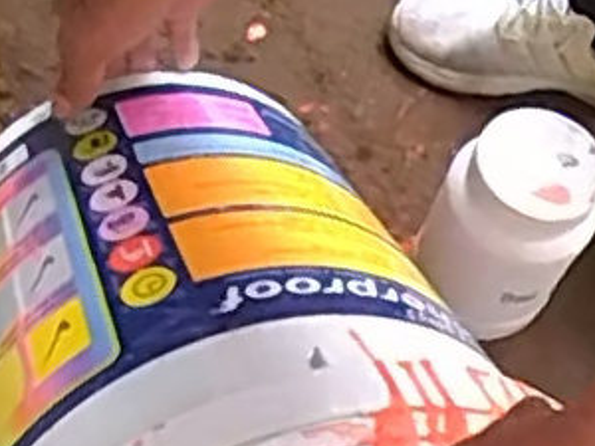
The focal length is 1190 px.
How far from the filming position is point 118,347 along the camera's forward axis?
0.495 meters

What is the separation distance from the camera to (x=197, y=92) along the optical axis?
26.26 inches

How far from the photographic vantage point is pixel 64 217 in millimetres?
579

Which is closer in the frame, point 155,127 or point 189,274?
point 189,274

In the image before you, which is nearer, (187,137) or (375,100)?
(187,137)

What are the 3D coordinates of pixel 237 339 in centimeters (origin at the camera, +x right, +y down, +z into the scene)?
(-2.4, 4.7, 48.0)

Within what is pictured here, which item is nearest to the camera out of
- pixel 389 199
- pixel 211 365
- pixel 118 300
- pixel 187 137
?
pixel 211 365

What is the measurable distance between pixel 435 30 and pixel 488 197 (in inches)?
10.01

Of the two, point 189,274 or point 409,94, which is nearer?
point 189,274

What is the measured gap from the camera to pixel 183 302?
0.502m

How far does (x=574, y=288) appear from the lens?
873 millimetres

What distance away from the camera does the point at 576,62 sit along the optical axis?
36.99 inches

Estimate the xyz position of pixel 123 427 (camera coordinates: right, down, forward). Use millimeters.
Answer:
(-65, 76, 447)

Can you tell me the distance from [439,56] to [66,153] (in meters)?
0.438

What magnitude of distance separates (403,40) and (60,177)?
45.4cm

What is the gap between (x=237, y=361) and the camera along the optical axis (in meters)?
0.465

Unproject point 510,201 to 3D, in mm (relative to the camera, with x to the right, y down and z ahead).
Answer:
(133, -14, 754)

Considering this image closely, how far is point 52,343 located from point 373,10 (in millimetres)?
595

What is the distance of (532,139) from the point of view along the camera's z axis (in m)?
0.764

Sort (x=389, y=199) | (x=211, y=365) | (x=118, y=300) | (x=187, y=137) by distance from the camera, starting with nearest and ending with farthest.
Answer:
(x=211, y=365) → (x=118, y=300) → (x=187, y=137) → (x=389, y=199)

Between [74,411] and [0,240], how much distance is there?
0.504ft

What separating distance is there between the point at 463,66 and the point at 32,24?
361mm

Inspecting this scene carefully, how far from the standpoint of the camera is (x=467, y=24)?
964 millimetres
